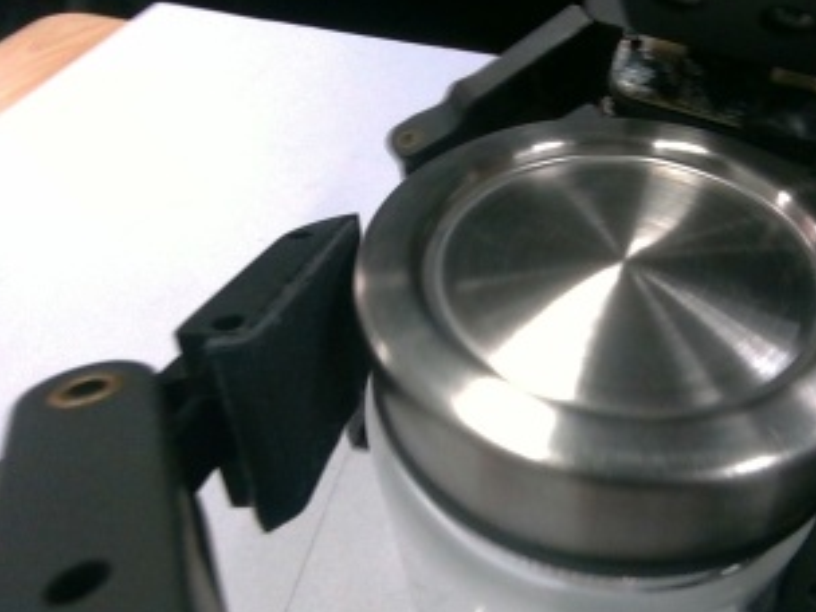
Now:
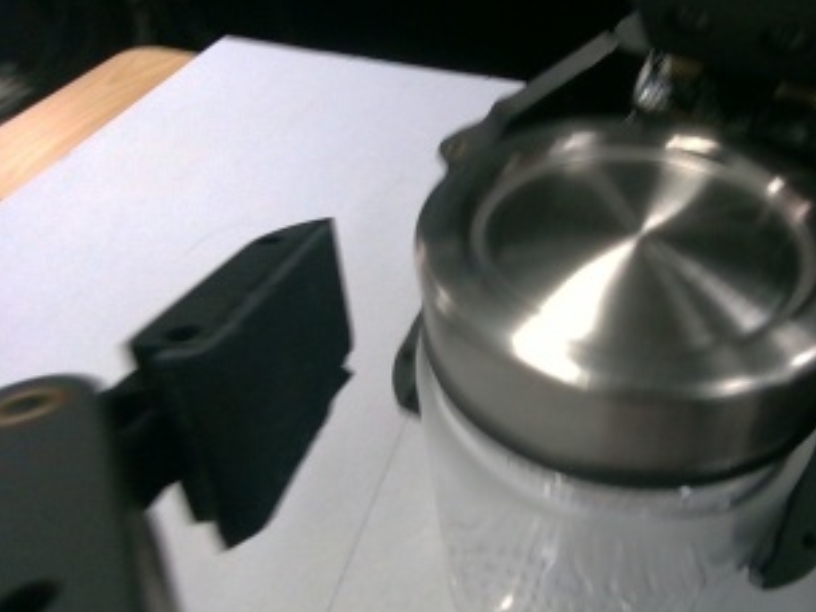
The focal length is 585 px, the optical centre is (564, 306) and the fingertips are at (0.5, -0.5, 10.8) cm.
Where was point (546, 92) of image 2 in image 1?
[510, 73]
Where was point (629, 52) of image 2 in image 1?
[605, 28]
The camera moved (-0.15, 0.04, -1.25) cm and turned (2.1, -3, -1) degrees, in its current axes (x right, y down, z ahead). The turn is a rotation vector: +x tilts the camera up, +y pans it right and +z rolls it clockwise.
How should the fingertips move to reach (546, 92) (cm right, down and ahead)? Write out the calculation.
Match in image 1: (510, 73)
Lens distortion: small
Without the rotation = (510, 73) rotated by (-2.1, 3, 1) degrees = (545, 98)
Shift in y = 98 - 92 = 6 px, too small to triangulate
Depth ≈ 14.5 cm
Right of the camera = (x - centre x) * depth / focal length = (546 - 564) * 14.5 / 585 = -0.4 cm
Down from the camera = (y - centre y) * depth / focal length = (92 - 306) * 14.5 / 585 = -5.3 cm
From the fingertips = (right, down, depth) - fingertips = (-0.4, -5.3, 14.5) - (0.5, -0.5, 10.8) = (-0.9, -4.8, 3.7) cm
Is that point where the fingertips would close? no
